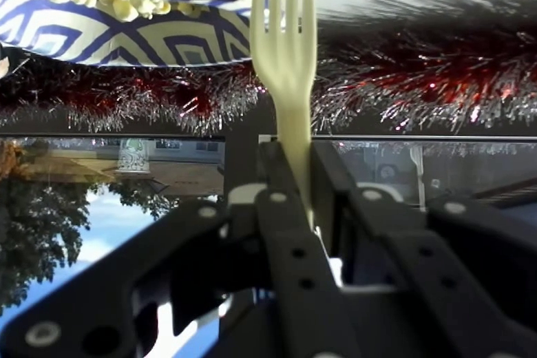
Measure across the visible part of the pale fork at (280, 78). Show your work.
Actual span ~ 1.8 cm
Edges: (259, 78), (314, 78)
Span in the image = 314 - 259 = 55 px
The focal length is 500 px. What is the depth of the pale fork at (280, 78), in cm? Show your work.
Distance from the camera = focal length * actual span / span in the image = 500 * 1.8 / 55 = 16.4 cm
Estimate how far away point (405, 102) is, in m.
0.373
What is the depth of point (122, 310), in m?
0.089
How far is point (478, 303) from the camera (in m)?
0.081
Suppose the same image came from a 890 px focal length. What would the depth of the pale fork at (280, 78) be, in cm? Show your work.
Distance from the camera = focal length * actual span / span in the image = 890 * 1.8 / 55 = 29.1 cm
